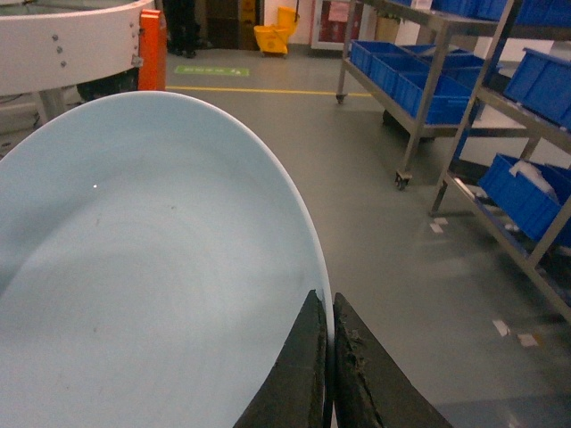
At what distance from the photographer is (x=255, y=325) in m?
0.11

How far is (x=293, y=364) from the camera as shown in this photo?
2.79 inches

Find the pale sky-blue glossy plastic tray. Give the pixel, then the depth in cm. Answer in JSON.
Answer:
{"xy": [153, 268], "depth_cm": 13.5}

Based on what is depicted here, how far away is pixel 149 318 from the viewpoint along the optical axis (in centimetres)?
12.8

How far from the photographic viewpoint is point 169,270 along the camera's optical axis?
132 mm

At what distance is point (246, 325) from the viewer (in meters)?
0.12

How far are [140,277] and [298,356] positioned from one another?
0.281 ft

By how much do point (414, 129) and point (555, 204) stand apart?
809 mm

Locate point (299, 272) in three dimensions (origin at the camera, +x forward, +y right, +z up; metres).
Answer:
(0.096, 0.003, -0.013)

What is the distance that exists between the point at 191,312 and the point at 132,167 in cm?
6.7

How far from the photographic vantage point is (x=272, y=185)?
11.4 cm

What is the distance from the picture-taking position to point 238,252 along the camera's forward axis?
125 millimetres

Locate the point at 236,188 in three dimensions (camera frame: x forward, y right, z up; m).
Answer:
(0.129, -0.019, 0.012)

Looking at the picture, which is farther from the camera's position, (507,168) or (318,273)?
(507,168)

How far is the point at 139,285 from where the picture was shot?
0.441 feet

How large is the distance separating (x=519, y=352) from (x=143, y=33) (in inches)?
81.12

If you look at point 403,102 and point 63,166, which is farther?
point 403,102

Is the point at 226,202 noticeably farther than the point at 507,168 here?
No
